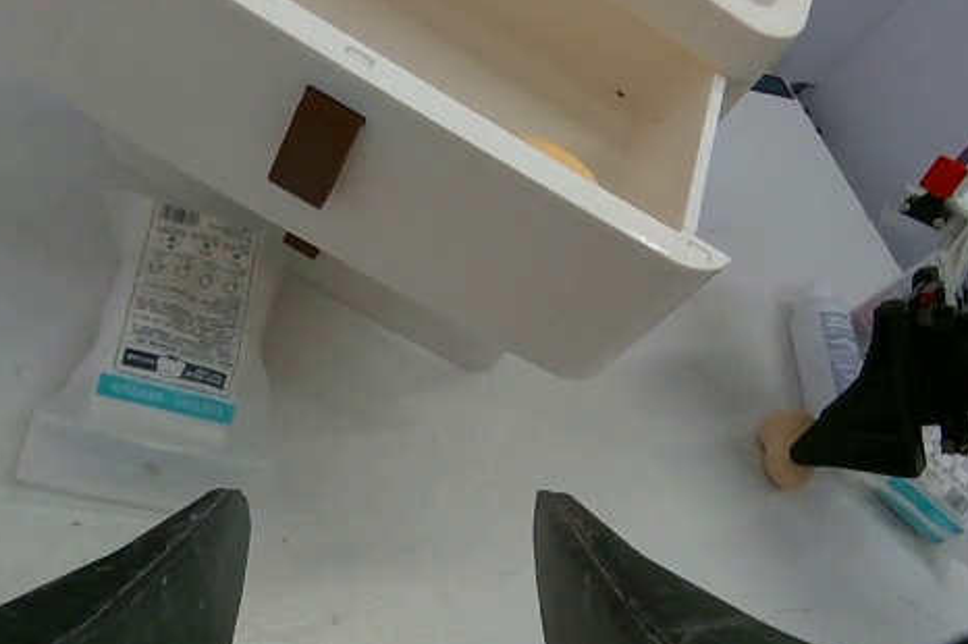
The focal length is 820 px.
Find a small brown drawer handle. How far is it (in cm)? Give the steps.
Position in the image: (323, 129)
Edge pixels: (293, 194), (337, 102)
Span in the image = √((337 − 293)² + (194 − 102)²) = 102 px
Actual span ≈ 3.3 cm
Distance from the camera = focal length × actual span ÷ span in the image = 820 × 3.3 ÷ 102 = 26.5 cm
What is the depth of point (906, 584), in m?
0.570
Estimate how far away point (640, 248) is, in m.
0.256
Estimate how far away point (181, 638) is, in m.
0.110
